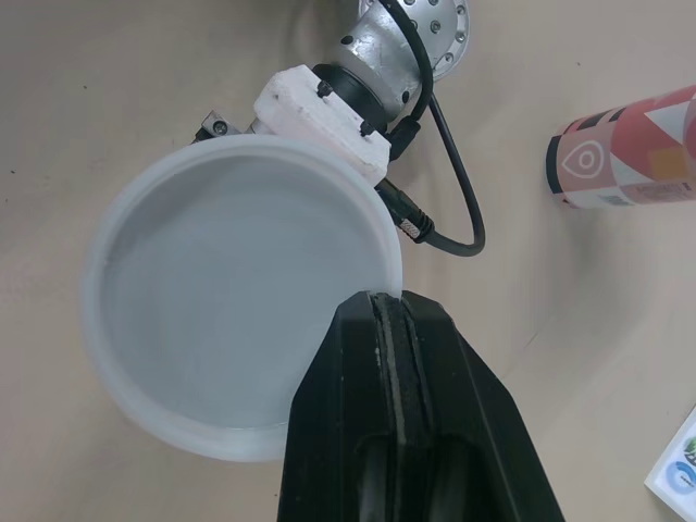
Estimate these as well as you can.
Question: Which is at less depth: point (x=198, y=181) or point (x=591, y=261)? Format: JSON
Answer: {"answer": "point (x=198, y=181)"}

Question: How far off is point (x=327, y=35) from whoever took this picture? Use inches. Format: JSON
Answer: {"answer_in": 9.5}

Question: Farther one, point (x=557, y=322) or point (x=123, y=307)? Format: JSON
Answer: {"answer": "point (x=557, y=322)"}

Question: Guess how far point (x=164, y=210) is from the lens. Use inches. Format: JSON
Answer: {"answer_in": 3.6}

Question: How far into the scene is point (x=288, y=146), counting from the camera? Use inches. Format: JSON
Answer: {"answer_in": 3.5}

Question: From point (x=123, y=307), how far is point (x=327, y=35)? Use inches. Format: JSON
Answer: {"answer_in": 8.2}

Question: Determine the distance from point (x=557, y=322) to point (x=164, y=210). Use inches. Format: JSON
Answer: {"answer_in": 12.2}

